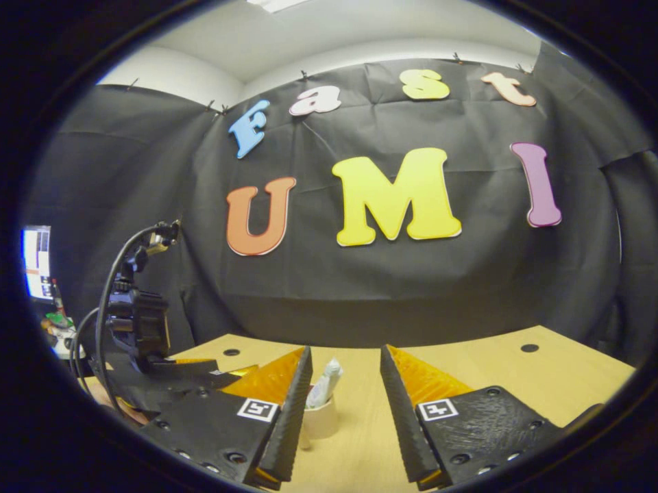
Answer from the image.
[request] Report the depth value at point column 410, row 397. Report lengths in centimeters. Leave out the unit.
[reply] 6.8
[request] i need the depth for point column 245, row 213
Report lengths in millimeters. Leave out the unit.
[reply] 793
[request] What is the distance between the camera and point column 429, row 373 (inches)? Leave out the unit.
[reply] 3.5
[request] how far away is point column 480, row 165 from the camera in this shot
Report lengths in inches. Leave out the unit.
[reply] 19.0
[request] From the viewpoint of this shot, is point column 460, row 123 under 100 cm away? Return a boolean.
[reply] True
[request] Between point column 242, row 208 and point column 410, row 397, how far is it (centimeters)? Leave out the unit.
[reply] 86.0
